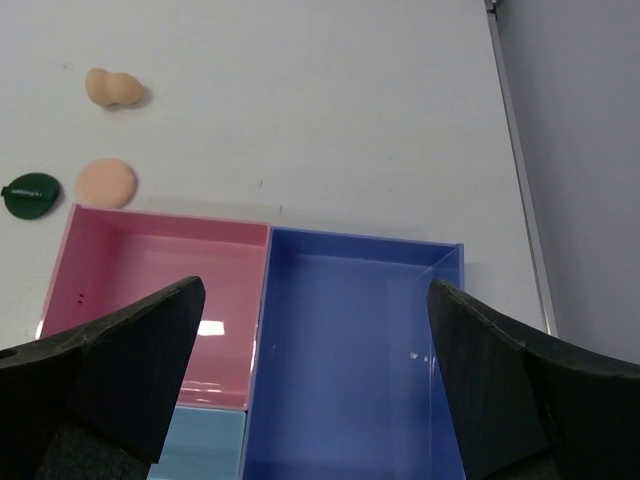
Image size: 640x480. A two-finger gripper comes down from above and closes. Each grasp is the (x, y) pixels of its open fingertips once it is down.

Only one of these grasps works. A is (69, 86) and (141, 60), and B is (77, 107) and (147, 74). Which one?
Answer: B

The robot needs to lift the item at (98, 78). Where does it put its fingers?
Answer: [[83, 106], [153, 81]]

